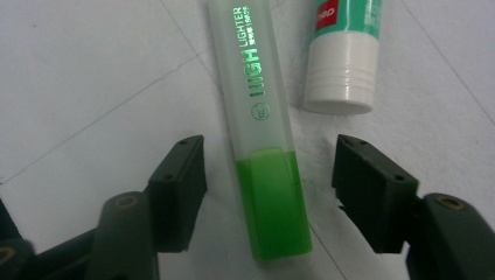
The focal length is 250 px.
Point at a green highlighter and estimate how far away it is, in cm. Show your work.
Position in the image: (263, 145)
Edges: (230, 132), (288, 121)
Size in the image = √((288 - 230)² + (132 - 121)²) = 59 px
True size ≈ 2.4 cm
Distance = focal length × true size / size in the image = 250 × 2.4 / 59 = 10.2 cm
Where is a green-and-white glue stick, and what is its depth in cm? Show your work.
Position in the image: (341, 53)
Edges: (308, 52), (377, 59)
Size in the image = √((377 - 308)² + (59 - 52)²) = 69 px
True size ≈ 2.6 cm
Distance = focal length × true size / size in the image = 250 × 2.6 / 69 = 9.4 cm
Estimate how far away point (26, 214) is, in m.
0.113
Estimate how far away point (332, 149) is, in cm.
11.2
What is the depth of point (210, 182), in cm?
11.3
